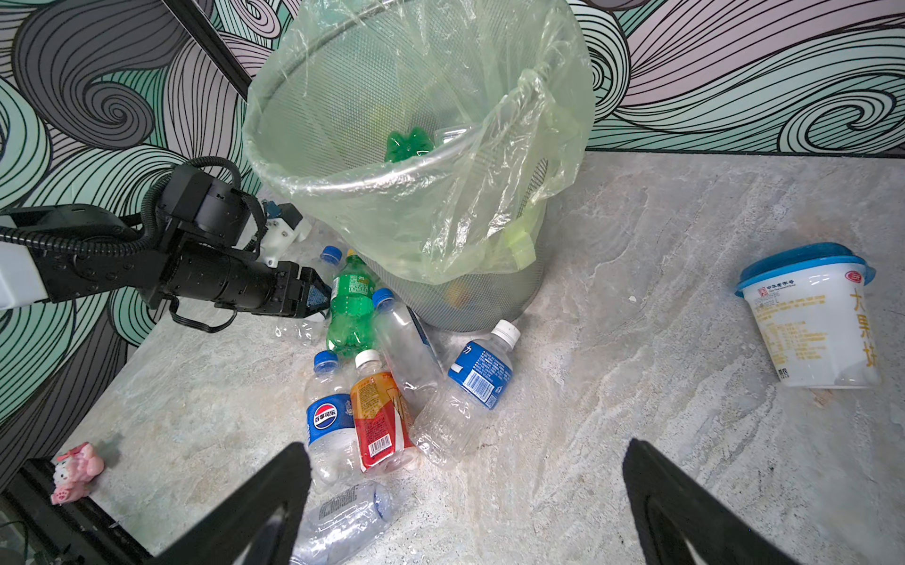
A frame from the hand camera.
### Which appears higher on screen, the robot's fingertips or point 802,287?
point 802,287

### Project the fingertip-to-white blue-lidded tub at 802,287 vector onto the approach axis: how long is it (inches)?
7.5 in

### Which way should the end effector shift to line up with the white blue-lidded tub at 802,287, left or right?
right

